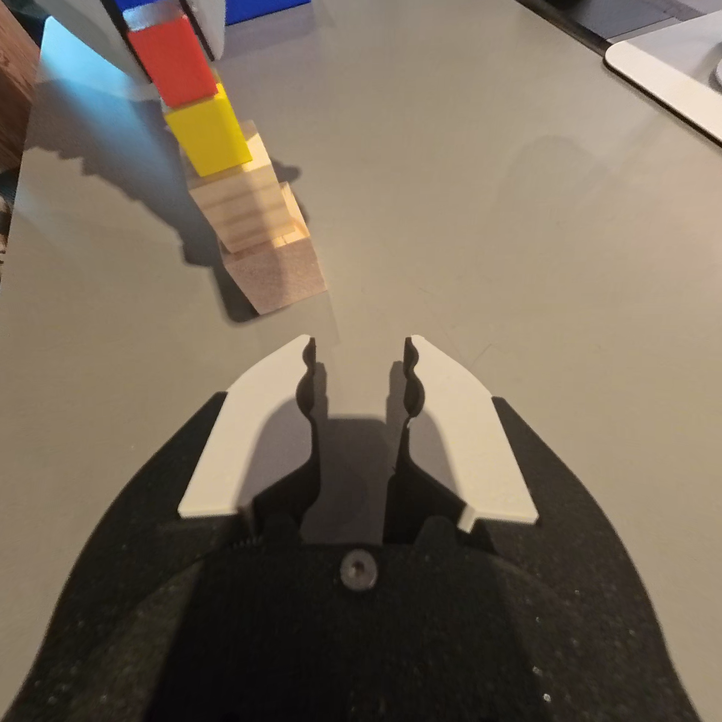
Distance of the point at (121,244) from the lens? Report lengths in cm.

25.4 centimeters

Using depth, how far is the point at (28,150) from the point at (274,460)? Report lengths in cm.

49.3 centimeters

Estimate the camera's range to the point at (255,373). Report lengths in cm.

10.0 centimeters

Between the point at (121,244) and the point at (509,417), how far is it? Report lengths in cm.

31.7 centimeters

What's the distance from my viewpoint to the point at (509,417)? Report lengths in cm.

8.5 centimeters

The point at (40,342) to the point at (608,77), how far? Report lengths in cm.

52.8 centimeters

